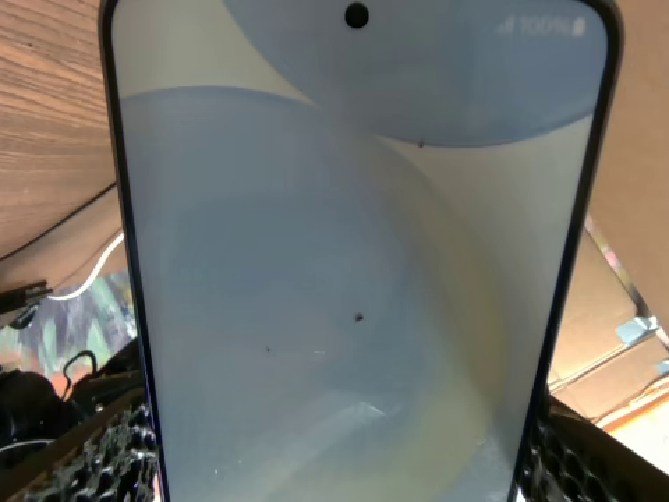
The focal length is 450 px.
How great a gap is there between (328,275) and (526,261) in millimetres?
33

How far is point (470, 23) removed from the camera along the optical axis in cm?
6.2

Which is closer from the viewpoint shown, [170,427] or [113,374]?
[170,427]

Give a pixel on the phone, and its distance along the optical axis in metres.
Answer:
(354, 279), 0.076 metres

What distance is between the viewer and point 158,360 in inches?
3.30

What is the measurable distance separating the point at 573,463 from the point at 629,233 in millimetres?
831

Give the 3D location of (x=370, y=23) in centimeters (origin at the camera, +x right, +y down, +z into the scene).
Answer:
(0.5, -3.2, 6.3)

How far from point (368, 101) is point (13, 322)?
729 millimetres

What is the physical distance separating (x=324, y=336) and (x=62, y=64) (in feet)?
0.977

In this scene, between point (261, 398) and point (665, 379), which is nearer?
point (261, 398)

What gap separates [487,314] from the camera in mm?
77

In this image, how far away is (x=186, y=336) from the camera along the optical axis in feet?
0.269

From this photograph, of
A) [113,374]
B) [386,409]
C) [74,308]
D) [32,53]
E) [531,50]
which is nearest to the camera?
[531,50]

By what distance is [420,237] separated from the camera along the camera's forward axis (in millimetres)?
73

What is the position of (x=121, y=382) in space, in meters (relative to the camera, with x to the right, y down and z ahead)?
(-0.191, 0.119, 0.412)

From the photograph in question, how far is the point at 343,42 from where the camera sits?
0.064 meters

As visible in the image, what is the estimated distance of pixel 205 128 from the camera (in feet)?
0.228

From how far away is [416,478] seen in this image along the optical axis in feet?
0.295
